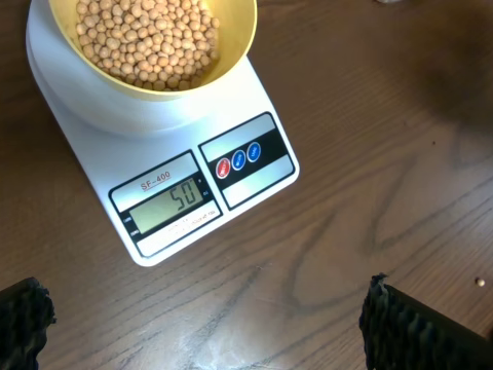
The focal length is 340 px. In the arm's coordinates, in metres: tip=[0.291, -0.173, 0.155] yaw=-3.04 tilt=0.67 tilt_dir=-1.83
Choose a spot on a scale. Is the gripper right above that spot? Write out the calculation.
Scale: pixel (187, 158)
Going straight down, the gripper lands at: (151, 266)
Offset right in the image ≈ 0.022 m
Offset up in the image ≈ 0.077 m
Image right, in the arm's axes = (cos(yaw), sin(yaw)) = (cos(-3.04), sin(-3.04)) = (-0.995, -0.101)
Image up, in the arm's axes = (-sin(yaw), cos(yaw)) = (0.101, -0.995)
Move = offset right · image right + offset up · image up = 0.022 · (-0.995, -0.101) + 0.077 · (0.101, -0.995) = (-0.014, -0.079) m
New position = tip + move = (0.291, -0.173) + (-0.014, -0.079) = (0.277, -0.252) m
Distance to move = √((-0.014)² + (-0.079)²) = 0.080 m
Lined up (within 0.02 m)? 0.080 ≥ 0.02, so no
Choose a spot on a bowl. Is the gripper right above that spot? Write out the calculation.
Bowl: pixel (243, 19)
Going straight down, the gripper lands at: (151, 266)
Offset right in the image ≈ 0.045 m
Offset up in the image ≈ 0.156 m
Image right, in the arm's axes = (cos(yaw), sin(yaw)) = (cos(-3.04), sin(-3.04)) = (-0.995, -0.101)
Image up, in the arm's axes = (-sin(yaw), cos(yaw)) = (0.101, -0.995)
Move = offset right · image right + offset up · image up = 0.045 · (-0.995, -0.101) + 0.156 · (0.101, -0.995) = (-0.029, -0.160) m
New position = tip + move = (0.291, -0.173) + (-0.029, -0.160) = (0.262, -0.333) m
Distance to move = √((-0.029)² + (-0.160)²) = 0.163 m
Lined up (within 0.02 m)? 0.163 ≥ 0.02, so no
